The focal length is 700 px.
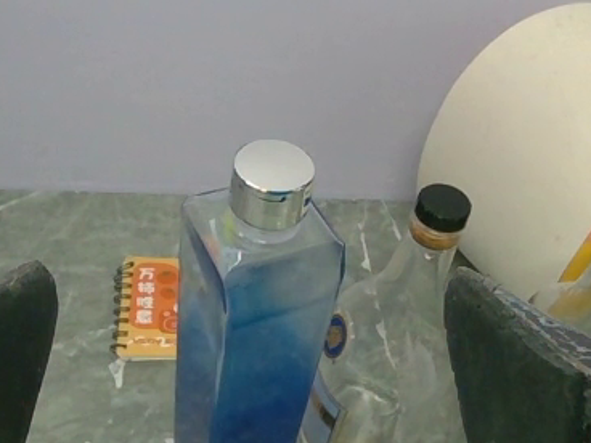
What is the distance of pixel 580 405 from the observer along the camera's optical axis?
0.09 m

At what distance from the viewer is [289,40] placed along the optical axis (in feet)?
1.99

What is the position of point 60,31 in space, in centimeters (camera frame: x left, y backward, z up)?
(20.1, -57.9, 16.3)

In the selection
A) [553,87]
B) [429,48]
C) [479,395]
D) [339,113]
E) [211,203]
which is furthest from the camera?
[339,113]

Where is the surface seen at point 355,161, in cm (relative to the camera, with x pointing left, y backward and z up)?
(-6.1, -70.7, 6.2)

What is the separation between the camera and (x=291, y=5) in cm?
58.4

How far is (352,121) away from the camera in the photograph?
673 millimetres

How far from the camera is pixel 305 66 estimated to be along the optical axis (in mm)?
626

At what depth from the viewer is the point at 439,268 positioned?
39.1 centimetres

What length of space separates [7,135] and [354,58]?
1.096 ft

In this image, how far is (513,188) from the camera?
1.709 feet

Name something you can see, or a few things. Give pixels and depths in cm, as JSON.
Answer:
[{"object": "small orange notebook", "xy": [151, 310], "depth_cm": 58.9}, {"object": "blue bottle", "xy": [254, 355], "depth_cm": 33.0}]

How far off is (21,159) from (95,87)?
11.5 centimetres

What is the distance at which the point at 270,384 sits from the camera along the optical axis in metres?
0.35

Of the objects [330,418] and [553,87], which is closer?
[330,418]

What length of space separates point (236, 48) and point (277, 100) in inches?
2.59

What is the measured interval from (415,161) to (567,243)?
249 millimetres

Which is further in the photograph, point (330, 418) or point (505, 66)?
point (505, 66)
